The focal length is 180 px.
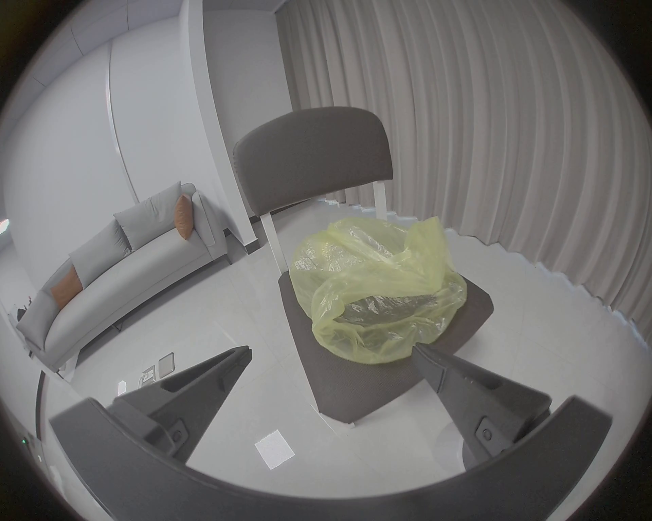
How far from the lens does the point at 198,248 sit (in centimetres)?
112.7

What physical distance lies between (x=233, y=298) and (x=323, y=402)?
1040 mm

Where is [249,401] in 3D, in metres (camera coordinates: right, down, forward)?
(-0.305, 0.555, 0.548)

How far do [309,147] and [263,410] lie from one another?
2.810 feet

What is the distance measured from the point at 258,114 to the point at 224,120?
0.42 meters

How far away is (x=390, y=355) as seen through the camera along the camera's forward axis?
0.700 ft

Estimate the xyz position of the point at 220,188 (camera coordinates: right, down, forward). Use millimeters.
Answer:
(-839, -578, 1200)

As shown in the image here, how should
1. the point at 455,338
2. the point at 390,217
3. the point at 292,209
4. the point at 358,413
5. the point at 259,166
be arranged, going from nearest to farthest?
the point at 358,413
the point at 455,338
the point at 259,166
the point at 390,217
the point at 292,209

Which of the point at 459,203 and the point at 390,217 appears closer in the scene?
the point at 459,203

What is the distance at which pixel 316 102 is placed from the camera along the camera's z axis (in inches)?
60.43

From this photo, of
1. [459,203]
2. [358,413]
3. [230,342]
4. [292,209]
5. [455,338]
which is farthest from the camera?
[292,209]

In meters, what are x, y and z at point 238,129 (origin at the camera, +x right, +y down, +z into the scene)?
(-1.004, -1.506, 1.567)

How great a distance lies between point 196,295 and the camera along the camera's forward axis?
111.6cm

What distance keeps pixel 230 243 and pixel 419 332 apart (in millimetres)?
1957

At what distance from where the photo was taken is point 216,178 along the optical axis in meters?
1.16

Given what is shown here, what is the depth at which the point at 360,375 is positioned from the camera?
22.6 centimetres

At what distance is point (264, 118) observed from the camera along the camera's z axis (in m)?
1.68

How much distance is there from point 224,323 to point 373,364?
94.4 cm

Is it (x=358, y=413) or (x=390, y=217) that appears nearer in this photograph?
(x=358, y=413)

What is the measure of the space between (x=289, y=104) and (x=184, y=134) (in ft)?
4.37

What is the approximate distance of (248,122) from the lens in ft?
5.26

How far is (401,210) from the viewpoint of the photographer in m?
1.55

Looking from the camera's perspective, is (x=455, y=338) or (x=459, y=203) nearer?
(x=455, y=338)
